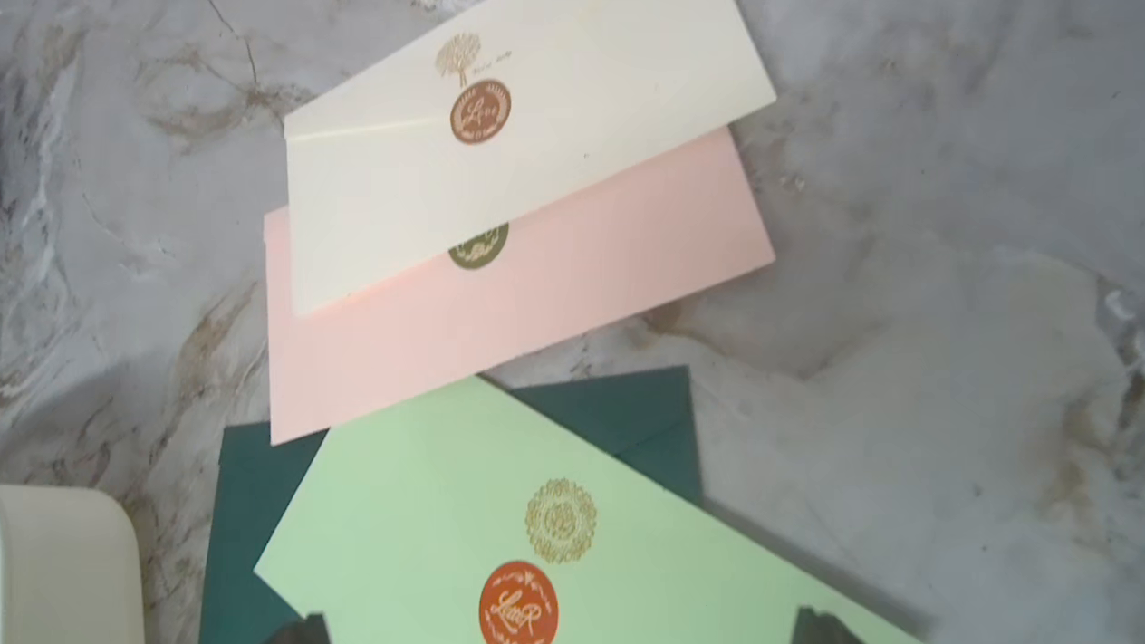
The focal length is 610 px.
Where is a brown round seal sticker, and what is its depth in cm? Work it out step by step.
Pixel: (515, 604)
Opposite edges: (479, 612), (558, 612)
Size in pixels = 558 - 479 = 79 px
Physical size ≈ 2.9 cm
Depth = focal length × physical size / size in pixels = 610 × 2.9 / 79 = 22.4 cm
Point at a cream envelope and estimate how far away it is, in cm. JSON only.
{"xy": [606, 61], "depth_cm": 25.0}
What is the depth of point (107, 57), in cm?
39.0
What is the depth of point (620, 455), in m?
0.216
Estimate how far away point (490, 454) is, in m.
0.235
